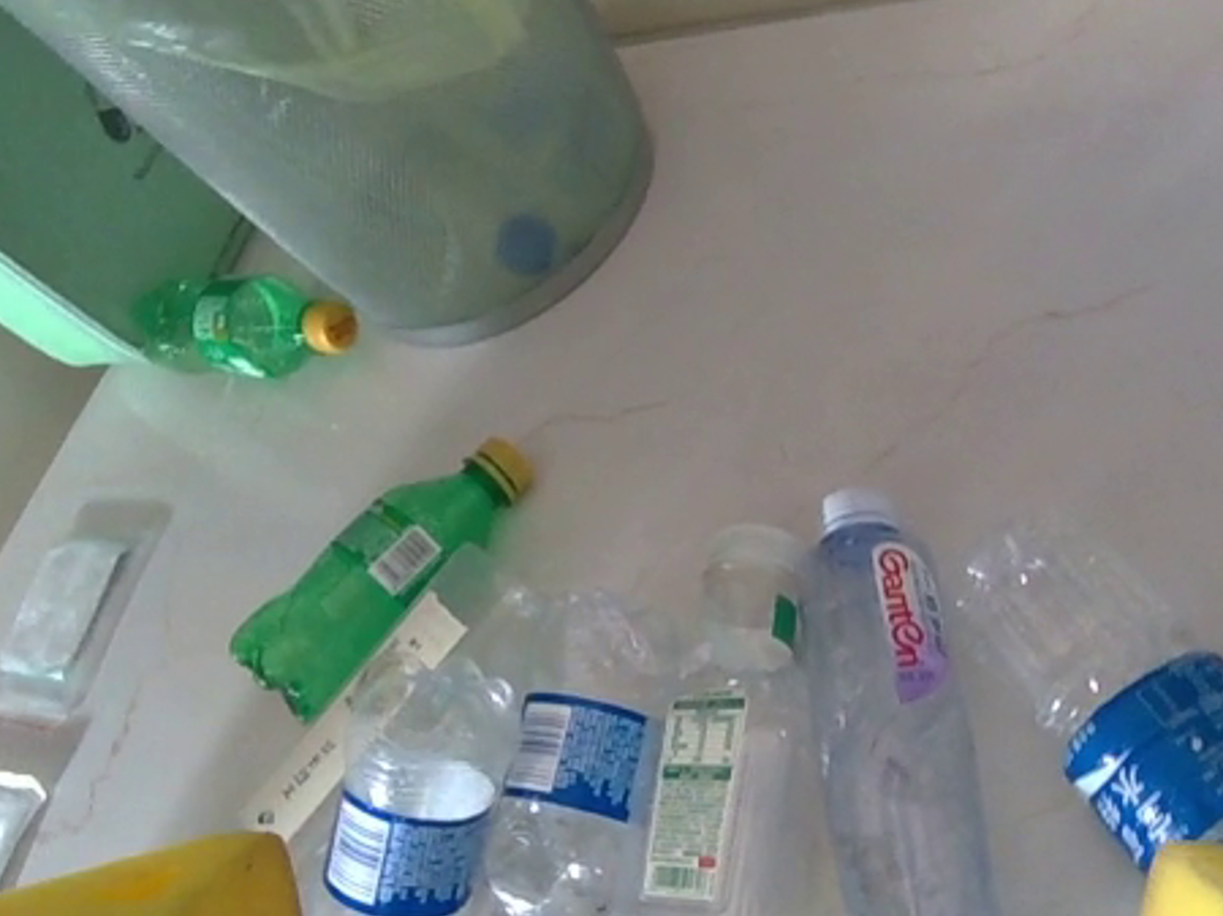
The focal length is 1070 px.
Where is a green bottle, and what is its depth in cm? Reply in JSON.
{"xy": [308, 642], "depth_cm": 47.6}
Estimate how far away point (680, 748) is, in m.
0.380
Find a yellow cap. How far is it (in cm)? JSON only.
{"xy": [332, 324], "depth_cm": 62.1}
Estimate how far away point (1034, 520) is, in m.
0.434
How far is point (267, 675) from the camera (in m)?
0.476
